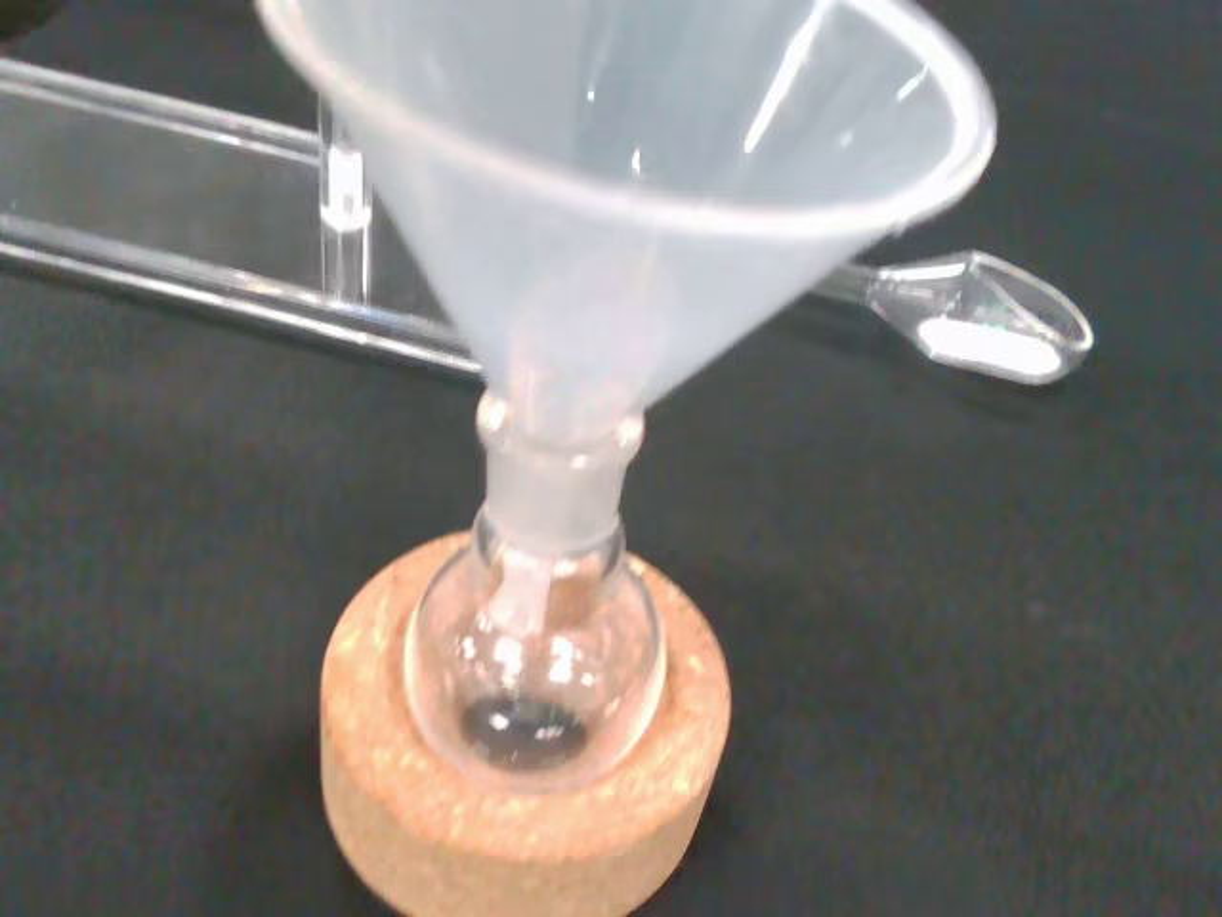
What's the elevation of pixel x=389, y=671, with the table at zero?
about 3.1 cm

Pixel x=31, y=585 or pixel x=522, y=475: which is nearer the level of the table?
pixel x=31, y=585

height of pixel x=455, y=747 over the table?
about 3.3 cm

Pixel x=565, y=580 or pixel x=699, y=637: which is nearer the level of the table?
pixel x=699, y=637

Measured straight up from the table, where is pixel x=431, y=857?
about 2.4 cm

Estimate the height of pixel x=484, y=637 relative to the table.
about 4.9 cm

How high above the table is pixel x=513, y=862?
about 2.8 cm

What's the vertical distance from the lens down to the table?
about 21.0 cm

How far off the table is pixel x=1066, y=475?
about 0.0 cm

